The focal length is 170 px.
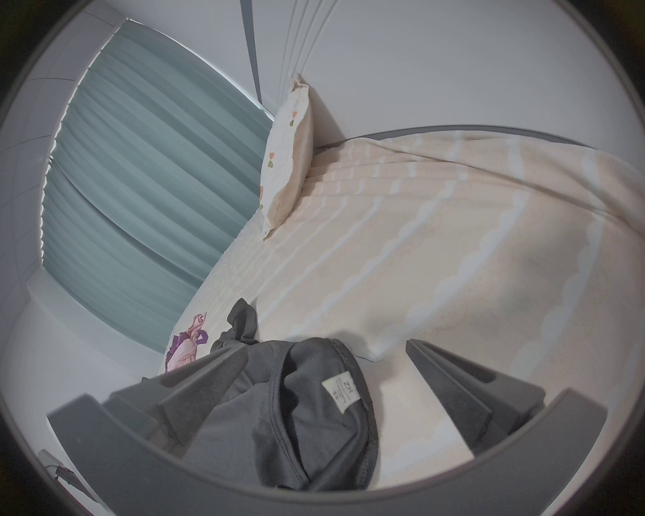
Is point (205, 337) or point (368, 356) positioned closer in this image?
point (368, 356)

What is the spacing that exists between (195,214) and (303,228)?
4.539ft

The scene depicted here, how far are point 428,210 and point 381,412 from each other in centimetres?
18.9

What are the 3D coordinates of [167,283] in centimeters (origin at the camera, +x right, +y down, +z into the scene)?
(-154.9, 25.0, 138.5)

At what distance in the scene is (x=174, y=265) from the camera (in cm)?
137.8

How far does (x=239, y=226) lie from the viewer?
141.5cm

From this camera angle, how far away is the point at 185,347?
1.410 feet

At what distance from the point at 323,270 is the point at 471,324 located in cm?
17.6

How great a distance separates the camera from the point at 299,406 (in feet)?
0.37

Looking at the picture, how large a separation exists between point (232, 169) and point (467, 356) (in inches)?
61.36

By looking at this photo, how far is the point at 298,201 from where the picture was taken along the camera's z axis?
0.49 metres

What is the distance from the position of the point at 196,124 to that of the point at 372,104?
4.710ft

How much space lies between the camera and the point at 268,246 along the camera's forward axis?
444mm

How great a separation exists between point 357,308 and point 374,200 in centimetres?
16.1

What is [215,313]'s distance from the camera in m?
0.49

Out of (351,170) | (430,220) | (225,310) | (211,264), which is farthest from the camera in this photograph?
(211,264)

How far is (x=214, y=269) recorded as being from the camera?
1.05 metres

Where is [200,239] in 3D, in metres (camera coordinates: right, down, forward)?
(-1.084, -0.172, 1.350)

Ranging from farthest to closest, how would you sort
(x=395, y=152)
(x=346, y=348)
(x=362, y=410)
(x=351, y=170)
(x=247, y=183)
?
(x=247, y=183)
(x=351, y=170)
(x=395, y=152)
(x=346, y=348)
(x=362, y=410)

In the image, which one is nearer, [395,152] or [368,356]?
[368,356]

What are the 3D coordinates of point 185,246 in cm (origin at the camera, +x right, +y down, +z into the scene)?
(-123.7, -11.2, 133.4)

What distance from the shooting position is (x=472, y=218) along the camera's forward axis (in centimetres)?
12.5

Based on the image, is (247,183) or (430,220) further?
(247,183)
